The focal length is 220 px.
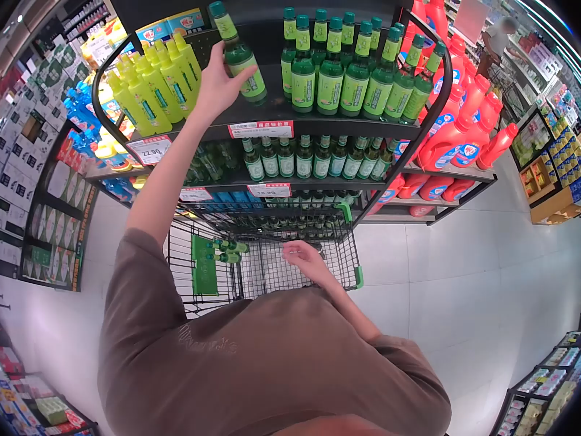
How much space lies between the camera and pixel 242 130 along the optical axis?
1.514ft

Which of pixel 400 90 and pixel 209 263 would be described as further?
pixel 209 263

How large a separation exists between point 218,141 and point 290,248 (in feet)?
1.207

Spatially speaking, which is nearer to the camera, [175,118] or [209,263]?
[175,118]

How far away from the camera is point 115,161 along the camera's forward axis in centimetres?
74.9

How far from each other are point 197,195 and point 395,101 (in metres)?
0.703

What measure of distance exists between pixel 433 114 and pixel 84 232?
262.5 cm

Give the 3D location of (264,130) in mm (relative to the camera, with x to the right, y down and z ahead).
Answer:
(-55, -192, 464)

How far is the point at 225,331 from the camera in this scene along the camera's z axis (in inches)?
11.55

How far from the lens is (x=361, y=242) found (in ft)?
5.251

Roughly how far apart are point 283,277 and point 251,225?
31.2cm

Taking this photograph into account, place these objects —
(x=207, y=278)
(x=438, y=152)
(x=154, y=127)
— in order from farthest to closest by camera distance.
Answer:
(x=207, y=278) > (x=438, y=152) > (x=154, y=127)

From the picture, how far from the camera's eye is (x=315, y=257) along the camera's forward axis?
1.660ft

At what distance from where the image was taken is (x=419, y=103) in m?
0.386

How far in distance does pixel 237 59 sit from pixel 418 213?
1467 mm

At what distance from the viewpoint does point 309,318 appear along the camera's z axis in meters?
0.358

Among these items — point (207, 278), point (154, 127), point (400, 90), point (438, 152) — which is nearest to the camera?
point (400, 90)

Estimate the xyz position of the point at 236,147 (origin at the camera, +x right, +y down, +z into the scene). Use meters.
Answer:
(-0.175, -0.230, 0.697)

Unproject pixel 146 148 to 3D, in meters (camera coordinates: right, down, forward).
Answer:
(-0.383, -0.186, 0.486)

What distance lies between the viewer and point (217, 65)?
27.8 cm

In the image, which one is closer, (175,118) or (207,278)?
(175,118)

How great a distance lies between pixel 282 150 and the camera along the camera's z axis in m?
0.615

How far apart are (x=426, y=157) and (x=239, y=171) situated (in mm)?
714
